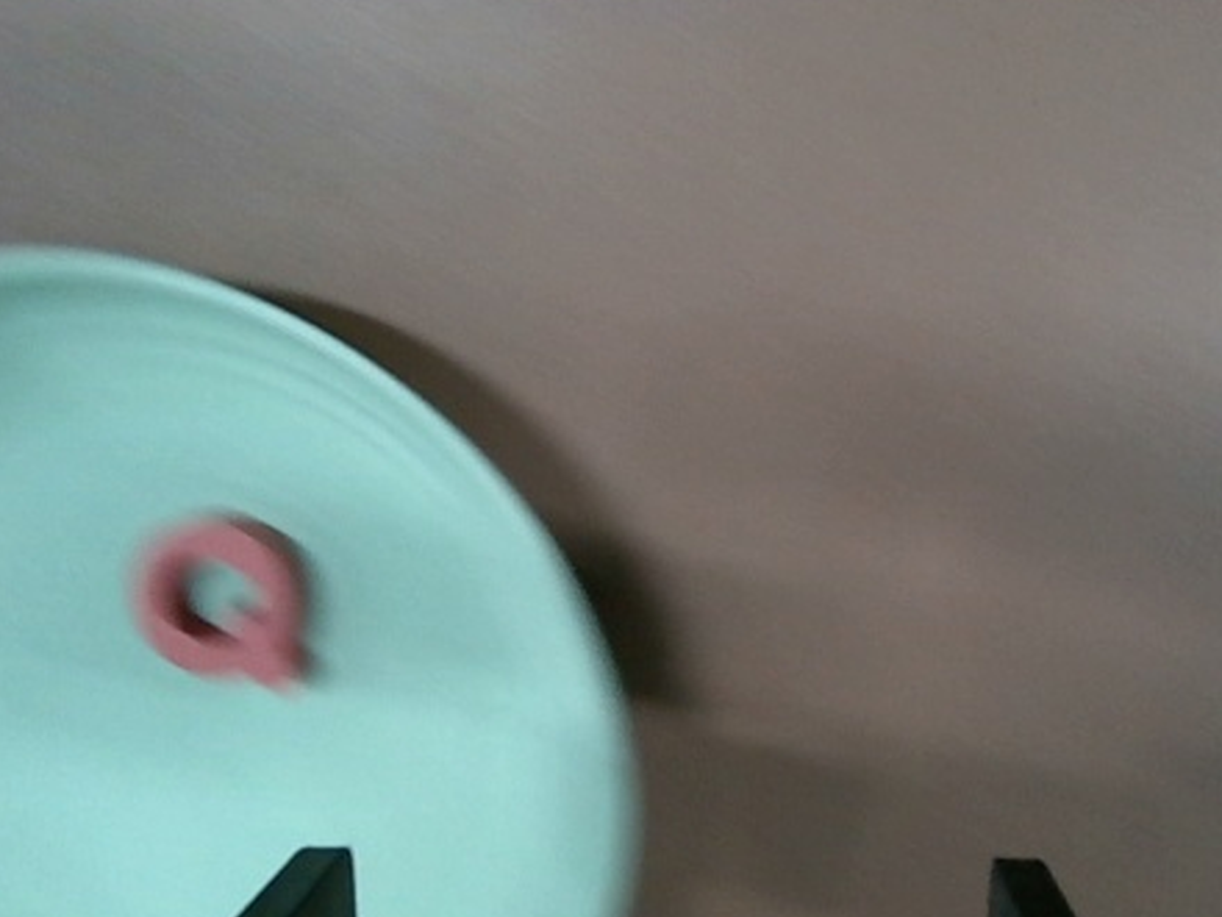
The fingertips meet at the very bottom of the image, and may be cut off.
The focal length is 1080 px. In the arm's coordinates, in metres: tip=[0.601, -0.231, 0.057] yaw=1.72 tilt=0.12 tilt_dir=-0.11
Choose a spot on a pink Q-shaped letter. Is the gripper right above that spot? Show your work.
Pink Q-shaped letter: at (254, 646)
Spot straight below the gripper: (702, 738)
Gap right in the picture ~ -0.088 m
Gap up in the picture ~ 0.024 m
Picture right, in the arm's axes = (cos(yaw), sin(yaw)) = (cos(1.72), sin(1.72)) = (-0.149, 0.989)
Picture up, in the arm's axes = (-sin(yaw), cos(yaw)) = (-0.989, -0.149)
Move = gap right * picture right + gap up * picture up = -0.088 * (-0.149, 0.989) + 0.024 * (-0.989, -0.149) = (-0.011, -0.091) m
Goal = tip + move = (0.601, -0.231) + (-0.011, -0.091) = (0.590, -0.322) m
Length of the move = sqrt((-0.011)**2 + (-0.091)**2) = 0.092 m
Lined up (within 0.02 m)? 0.092 >= 0.02, so no
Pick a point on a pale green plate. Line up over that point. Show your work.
Pale green plate: at (70, 804)
Spot straight below the gripper: (702, 738)
Gap right in the picture ~ -0.137 m
Gap up in the picture ~ -0.014 m
Picture right, in the arm's axes = (cos(yaw), sin(yaw)) = (cos(1.72), sin(1.72)) = (-0.149, 0.989)
Picture up, in the arm's axes = (-sin(yaw), cos(yaw)) = (-0.989, -0.149)
Move = gap right * picture right + gap up * picture up = -0.137 * (-0.149, 0.989) + (-0.014) * (-0.989, -0.149) = (0.034, -0.133) m
Goal = tip + move = (0.601, -0.231) + (0.034, -0.133) = (0.635, -0.364) m
Length of the move = sqrt(0.034**2 + (-0.133)**2) = 0.137 m
Lined up before the move (within 0.02 m)? 0.137 >= 0.02, so no
